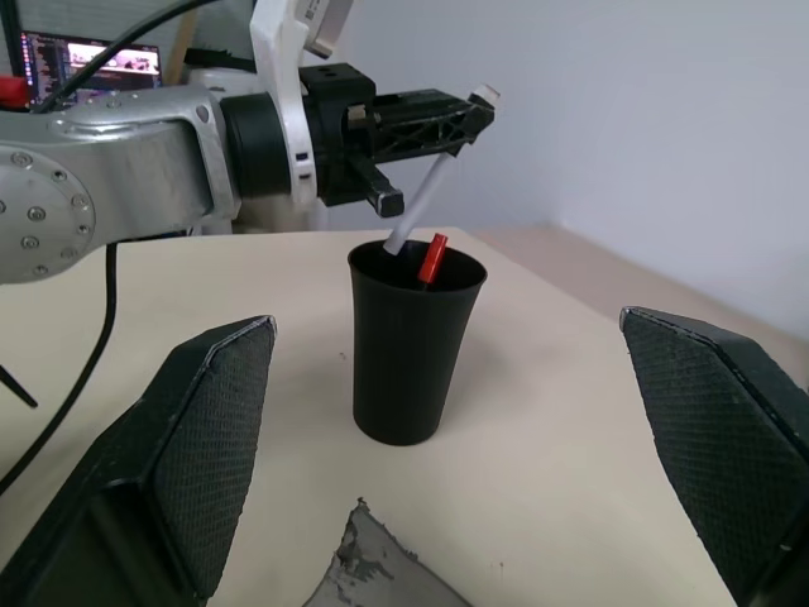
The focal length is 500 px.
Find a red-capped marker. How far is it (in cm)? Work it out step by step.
Pixel: (431, 266)
Endpoints: (423, 284), (443, 235)
Span in pixels = sqrt((443 - 423)**2 + (284 - 235)**2) = 53 px
Real span ~ 3.0 cm
Distance = focal length * real span / span in pixels = 500 * 3.0 / 53 = 28.3 cm
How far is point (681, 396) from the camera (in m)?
0.080
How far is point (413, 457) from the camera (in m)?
0.305
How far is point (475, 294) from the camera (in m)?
0.280
